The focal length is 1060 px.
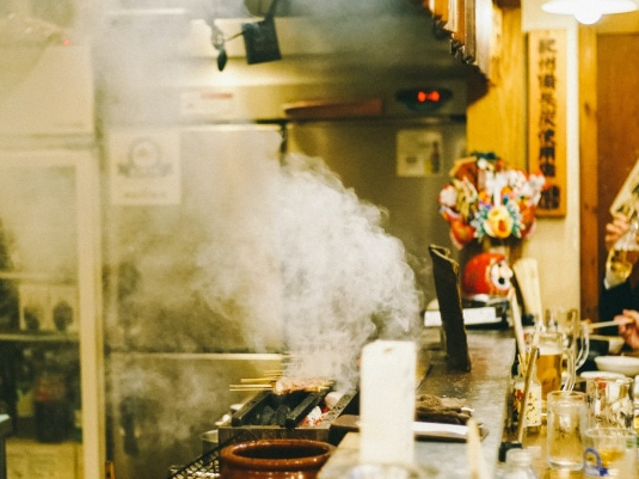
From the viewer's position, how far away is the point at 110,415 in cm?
712

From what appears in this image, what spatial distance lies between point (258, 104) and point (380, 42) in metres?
0.90

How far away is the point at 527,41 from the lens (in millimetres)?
7933

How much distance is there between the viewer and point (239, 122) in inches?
283

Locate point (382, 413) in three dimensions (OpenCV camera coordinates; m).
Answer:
(0.12, 0.34, 2.05)

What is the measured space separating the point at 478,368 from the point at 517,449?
148 centimetres

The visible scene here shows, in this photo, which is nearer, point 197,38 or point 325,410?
point 325,410

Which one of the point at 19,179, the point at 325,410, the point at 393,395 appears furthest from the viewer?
the point at 19,179

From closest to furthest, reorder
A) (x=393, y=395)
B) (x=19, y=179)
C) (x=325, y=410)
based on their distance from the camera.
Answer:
(x=393, y=395) → (x=325, y=410) → (x=19, y=179)

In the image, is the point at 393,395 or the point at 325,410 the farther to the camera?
the point at 325,410

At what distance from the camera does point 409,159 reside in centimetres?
713

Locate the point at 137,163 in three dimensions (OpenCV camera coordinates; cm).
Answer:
(-123, -52, 716)

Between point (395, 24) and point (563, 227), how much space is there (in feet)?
6.78

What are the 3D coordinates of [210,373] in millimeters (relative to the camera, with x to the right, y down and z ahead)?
(-723, 890, 7006)

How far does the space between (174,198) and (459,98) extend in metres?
2.02

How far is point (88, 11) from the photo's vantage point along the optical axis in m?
7.31

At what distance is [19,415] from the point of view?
7.15 metres

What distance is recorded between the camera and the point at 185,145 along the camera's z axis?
713cm

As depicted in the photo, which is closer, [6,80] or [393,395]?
[393,395]

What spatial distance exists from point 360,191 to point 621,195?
2130 mm

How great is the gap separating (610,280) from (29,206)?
3862 millimetres

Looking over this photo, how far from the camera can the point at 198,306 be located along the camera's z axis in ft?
23.2

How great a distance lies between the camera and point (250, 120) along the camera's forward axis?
7.18m
